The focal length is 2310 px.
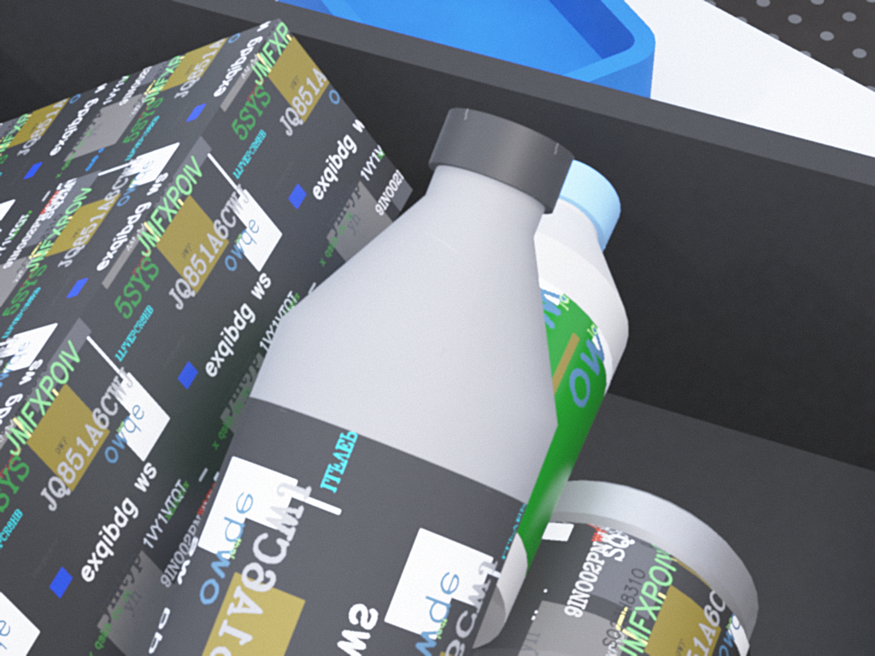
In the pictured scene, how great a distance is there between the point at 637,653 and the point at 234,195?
157 millimetres

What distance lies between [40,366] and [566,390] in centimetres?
13.1

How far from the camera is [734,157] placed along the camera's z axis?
0.640 meters

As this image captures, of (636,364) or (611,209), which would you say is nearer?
(611,209)

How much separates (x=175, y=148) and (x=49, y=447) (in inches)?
3.89

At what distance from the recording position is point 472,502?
0.485 m

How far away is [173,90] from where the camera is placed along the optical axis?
0.635 metres

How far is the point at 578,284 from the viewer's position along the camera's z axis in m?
0.592

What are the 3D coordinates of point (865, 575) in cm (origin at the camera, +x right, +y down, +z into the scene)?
(12.7, 7.3, 68.5)

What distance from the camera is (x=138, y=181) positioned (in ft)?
1.966

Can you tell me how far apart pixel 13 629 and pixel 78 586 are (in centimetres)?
2.2

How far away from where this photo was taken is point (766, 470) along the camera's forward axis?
0.711 metres

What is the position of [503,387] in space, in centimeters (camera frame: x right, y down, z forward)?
(1.4, 1.3, 48.6)

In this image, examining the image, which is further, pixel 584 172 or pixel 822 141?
pixel 822 141

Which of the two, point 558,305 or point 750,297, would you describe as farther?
point 750,297

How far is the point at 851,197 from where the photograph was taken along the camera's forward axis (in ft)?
2.080

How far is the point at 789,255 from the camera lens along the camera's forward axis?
0.659 metres

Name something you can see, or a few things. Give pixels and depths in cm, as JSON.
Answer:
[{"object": "bottle", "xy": [390, 430], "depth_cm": 47.9}]
